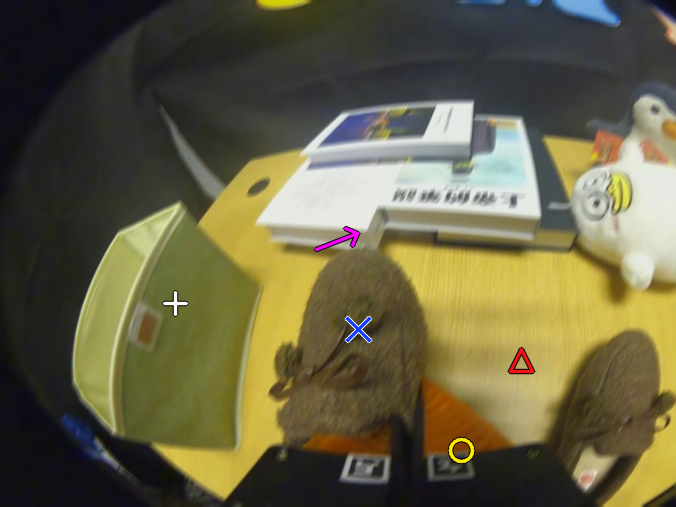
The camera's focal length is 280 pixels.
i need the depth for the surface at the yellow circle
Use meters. 0.062 meters, roughly.
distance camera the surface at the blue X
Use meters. Estimated at 0.125 meters.
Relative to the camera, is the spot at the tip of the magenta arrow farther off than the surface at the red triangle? Yes
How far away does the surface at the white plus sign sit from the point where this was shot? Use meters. 0.239 meters from the camera.
